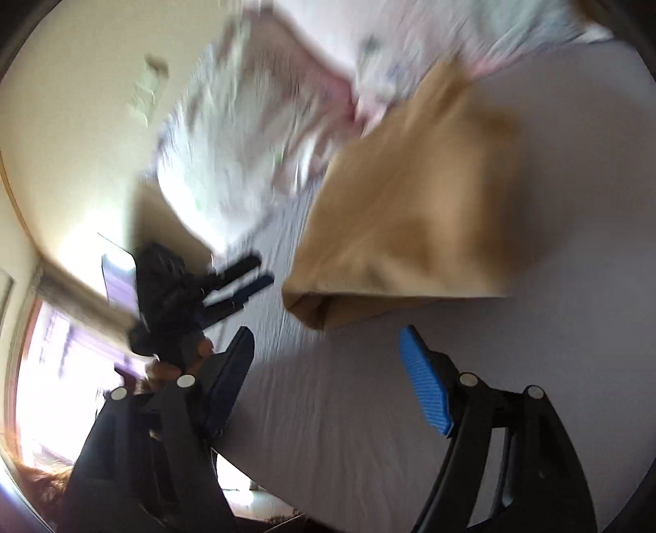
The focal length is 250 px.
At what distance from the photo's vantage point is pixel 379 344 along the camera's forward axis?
21.0 centimetres

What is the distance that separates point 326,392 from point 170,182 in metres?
0.57

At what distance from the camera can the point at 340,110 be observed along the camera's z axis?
1.140ft

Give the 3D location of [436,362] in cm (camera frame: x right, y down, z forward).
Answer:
(4.2, 3.7, 8.6)

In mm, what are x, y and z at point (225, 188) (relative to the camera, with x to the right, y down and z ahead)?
(-198, -153, 452)

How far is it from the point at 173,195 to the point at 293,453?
59.8 centimetres

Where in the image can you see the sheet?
[554, 369]

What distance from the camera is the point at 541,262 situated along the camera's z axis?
131mm

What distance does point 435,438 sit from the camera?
0.13 metres

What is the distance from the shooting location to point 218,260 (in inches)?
26.37

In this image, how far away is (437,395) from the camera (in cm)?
7.3

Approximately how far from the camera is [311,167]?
1.324ft

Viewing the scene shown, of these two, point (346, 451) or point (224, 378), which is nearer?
point (224, 378)

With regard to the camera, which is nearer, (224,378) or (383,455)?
(224,378)

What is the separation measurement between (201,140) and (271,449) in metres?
0.52

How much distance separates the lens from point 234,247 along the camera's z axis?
598 mm

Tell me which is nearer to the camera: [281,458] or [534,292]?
[534,292]

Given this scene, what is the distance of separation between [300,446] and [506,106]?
1.439ft
